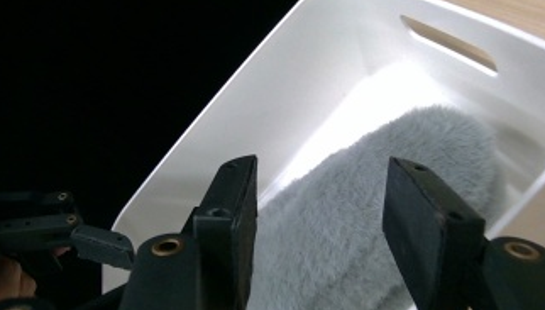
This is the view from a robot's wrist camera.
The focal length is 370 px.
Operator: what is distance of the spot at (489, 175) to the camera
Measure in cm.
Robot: 16.3
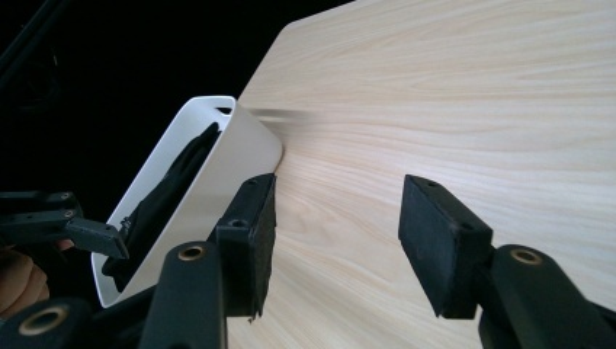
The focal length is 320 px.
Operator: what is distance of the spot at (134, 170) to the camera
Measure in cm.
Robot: 102.9
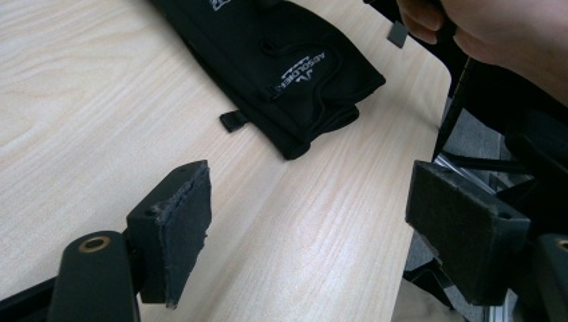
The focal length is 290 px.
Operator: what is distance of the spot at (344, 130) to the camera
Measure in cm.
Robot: 23.7
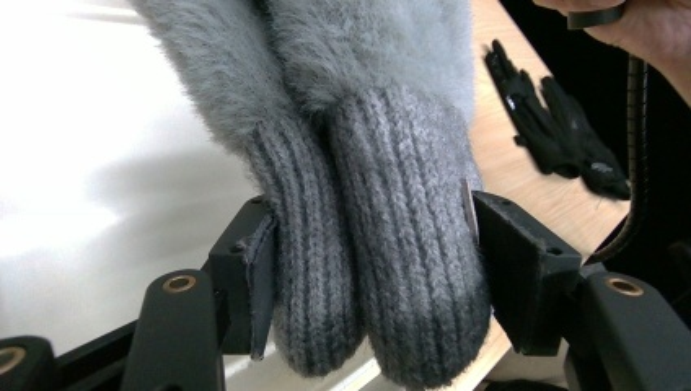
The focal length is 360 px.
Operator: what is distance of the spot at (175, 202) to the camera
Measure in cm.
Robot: 19.5
